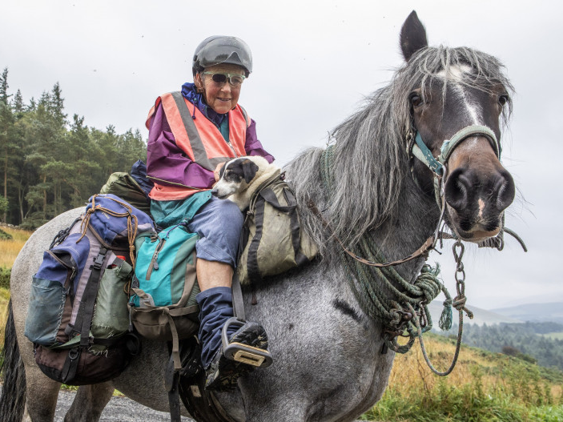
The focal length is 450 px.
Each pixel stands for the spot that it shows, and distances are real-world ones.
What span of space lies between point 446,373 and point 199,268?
1.53 m

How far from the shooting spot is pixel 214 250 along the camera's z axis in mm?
2500

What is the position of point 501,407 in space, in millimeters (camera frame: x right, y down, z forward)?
(2833, 2536, 5842)

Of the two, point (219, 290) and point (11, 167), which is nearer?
point (219, 290)

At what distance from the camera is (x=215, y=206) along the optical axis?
8.69ft

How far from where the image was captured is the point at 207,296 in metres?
2.41

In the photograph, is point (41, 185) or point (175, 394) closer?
point (175, 394)

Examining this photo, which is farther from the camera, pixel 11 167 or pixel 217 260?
pixel 11 167

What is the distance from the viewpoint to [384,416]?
607 cm

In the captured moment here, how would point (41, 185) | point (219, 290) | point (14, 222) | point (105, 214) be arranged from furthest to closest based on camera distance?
point (14, 222) > point (41, 185) > point (105, 214) > point (219, 290)

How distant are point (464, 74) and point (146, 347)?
2.49 metres

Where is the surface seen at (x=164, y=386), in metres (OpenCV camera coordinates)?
(-0.75, 1.13, 2.87)

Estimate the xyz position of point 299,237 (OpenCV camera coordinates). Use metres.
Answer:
(0.10, 0.15, 2.48)

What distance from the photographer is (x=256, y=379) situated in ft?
7.96

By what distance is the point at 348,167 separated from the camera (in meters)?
2.61

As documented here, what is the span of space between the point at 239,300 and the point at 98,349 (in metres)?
0.94

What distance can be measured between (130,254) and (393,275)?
1573 millimetres

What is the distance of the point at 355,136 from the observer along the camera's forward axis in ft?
8.88

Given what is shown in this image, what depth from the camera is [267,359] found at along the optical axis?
2.17m

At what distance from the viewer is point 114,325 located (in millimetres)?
2644

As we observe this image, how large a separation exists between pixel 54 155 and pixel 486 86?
2095 inches

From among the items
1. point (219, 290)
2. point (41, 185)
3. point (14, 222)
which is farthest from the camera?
point (14, 222)

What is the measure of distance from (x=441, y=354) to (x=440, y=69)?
9.55 meters
